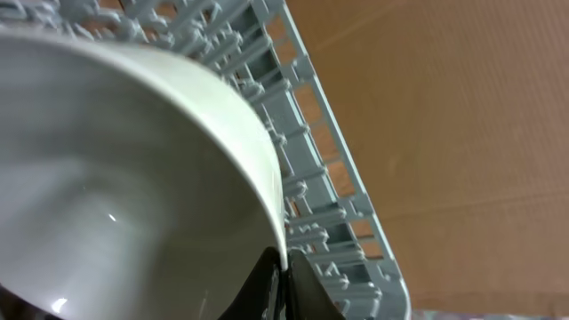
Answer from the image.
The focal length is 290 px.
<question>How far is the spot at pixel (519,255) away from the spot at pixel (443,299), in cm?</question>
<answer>That's roughly 16.5 cm.</answer>
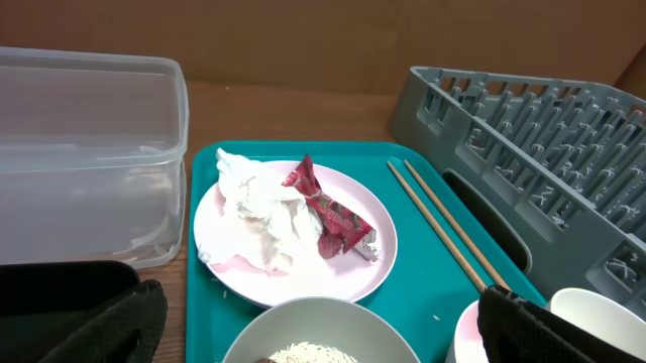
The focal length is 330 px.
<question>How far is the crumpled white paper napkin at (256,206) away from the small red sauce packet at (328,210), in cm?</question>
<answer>That's roughly 6.5 cm.</answer>
